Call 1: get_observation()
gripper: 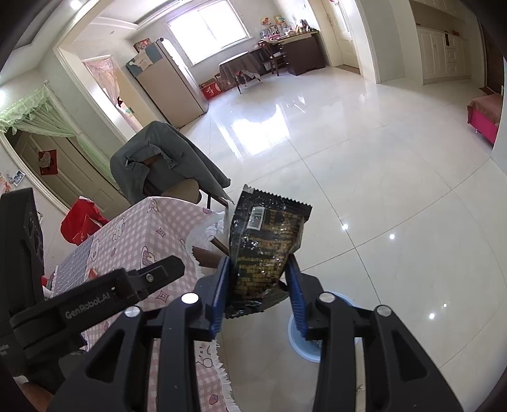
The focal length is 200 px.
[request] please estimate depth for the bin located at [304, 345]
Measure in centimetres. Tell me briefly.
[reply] 56.7 centimeters from the camera.
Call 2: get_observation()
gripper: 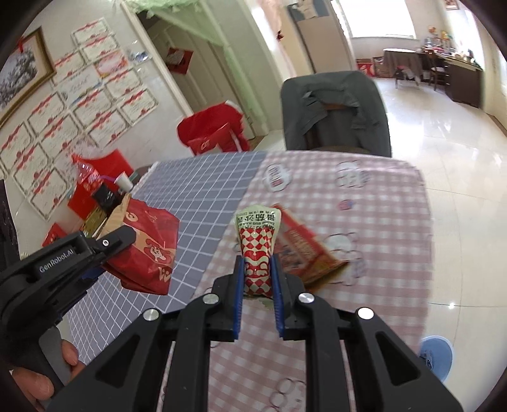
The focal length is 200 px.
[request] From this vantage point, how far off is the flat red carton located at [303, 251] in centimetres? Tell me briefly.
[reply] Somewhere near 26.0 centimeters.
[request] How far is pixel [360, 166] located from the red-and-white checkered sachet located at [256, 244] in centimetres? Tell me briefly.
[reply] Approximately 31.4 centimeters.
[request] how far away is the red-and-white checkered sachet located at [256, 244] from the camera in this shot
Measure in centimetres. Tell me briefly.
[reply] 12.6 centimeters, roughly.
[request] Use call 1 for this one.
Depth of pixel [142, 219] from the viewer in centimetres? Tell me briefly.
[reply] Close to 41.4 centimeters.
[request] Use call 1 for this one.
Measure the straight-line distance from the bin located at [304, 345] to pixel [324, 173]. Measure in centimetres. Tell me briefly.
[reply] ~102.5 centimeters
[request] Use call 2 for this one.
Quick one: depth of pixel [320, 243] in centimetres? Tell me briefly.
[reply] Roughly 25.8 centimeters.
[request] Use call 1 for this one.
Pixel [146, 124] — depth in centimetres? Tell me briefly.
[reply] Somewhere near 256.6 centimeters.
